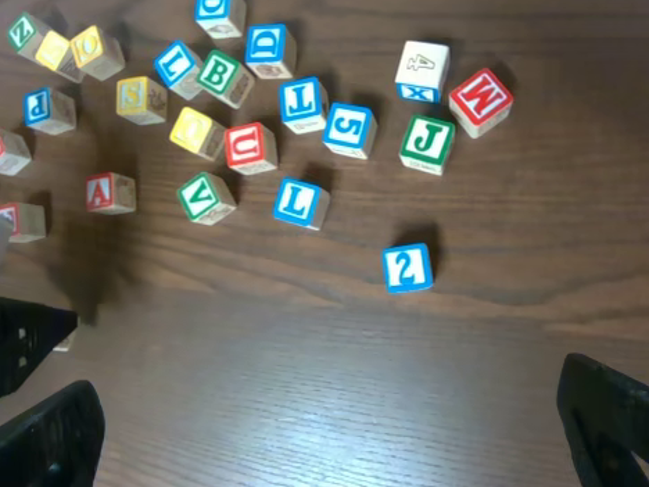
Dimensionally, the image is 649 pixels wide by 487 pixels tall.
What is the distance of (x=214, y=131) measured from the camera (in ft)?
1.161

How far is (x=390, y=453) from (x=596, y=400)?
0.271 meters

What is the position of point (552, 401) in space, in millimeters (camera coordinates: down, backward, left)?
(105, -300, -151)

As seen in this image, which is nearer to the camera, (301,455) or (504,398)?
(504,398)

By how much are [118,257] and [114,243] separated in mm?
13

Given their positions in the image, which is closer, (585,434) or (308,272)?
(585,434)

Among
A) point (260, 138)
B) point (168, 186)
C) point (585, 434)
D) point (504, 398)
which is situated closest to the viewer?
point (585, 434)

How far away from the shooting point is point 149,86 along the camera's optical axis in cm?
36.8

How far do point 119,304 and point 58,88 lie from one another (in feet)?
0.734

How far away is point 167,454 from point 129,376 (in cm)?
7.3

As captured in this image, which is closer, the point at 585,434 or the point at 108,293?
the point at 585,434

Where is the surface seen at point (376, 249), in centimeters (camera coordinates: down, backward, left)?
(0.4, -33.7, -3.9)

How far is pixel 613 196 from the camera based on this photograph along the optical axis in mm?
298

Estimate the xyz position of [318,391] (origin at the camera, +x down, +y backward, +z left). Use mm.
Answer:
(113, -342, 5)

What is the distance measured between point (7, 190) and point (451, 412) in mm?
457

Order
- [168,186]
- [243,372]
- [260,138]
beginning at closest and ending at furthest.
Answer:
[260,138] < [243,372] < [168,186]

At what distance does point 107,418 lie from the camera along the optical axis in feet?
1.280

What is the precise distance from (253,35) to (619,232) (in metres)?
0.295

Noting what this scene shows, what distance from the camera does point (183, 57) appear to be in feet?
1.176

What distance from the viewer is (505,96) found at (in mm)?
291

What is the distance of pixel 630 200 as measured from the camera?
0.296 meters

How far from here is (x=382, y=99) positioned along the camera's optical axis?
1.128 feet

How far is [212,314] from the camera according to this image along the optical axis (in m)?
0.370
